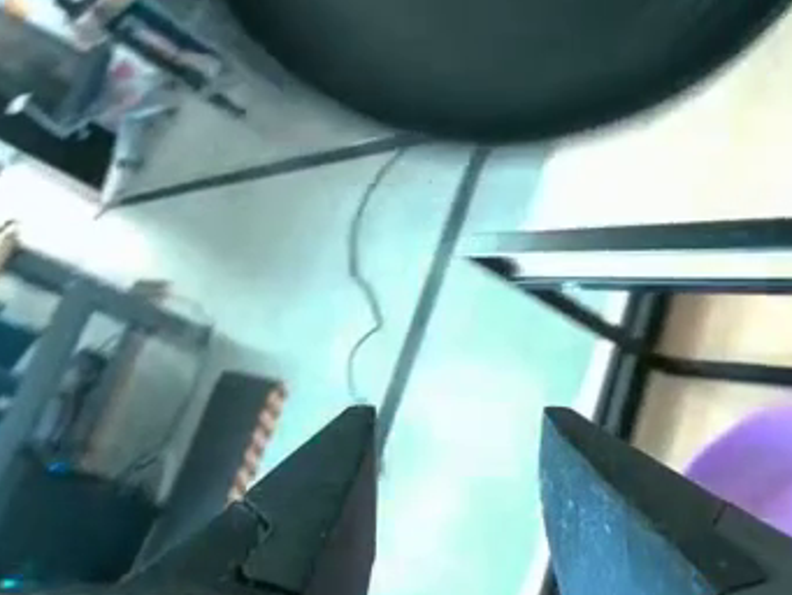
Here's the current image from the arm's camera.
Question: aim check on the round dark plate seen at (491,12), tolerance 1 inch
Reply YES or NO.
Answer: NO

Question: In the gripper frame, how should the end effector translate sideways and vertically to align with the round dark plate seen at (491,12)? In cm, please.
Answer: right: 1.6 and up: 6.2

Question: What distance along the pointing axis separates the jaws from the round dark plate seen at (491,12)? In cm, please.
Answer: 13.7

